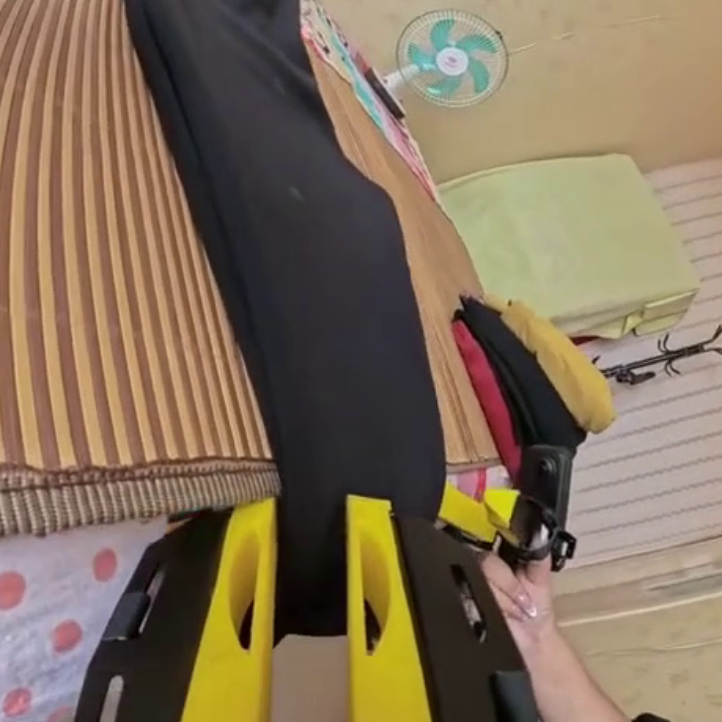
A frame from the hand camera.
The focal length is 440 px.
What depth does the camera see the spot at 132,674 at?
The camera is 0.2 feet from the spot at 132,674.
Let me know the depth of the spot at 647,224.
7.0 feet from the camera.
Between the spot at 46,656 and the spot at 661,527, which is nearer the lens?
The spot at 46,656 is closer to the camera.
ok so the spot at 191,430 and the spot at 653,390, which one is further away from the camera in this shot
It would be the spot at 653,390.
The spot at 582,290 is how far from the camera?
It's 7.0 feet away.
